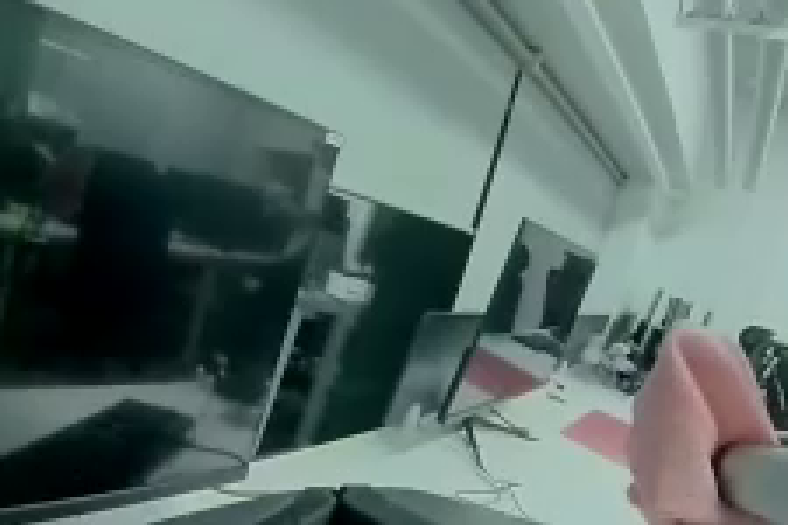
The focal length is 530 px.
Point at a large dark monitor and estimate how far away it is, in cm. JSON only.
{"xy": [541, 278], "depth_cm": 96.4}
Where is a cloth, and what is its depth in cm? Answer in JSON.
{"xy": [698, 404], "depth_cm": 19.0}
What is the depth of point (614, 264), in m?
3.15
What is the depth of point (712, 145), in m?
2.79
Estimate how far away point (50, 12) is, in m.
0.28
